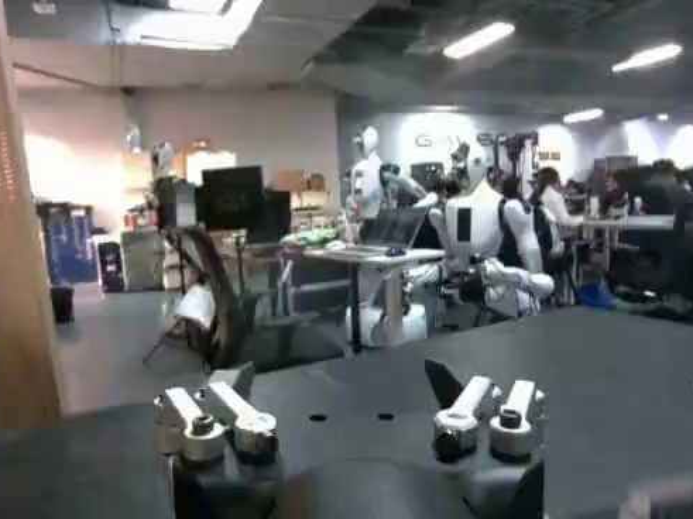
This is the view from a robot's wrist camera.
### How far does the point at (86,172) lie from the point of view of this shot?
5.39 m

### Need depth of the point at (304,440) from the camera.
0.49 m

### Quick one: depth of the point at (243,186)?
2.50 m

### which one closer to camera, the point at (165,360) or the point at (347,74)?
The point at (165,360)

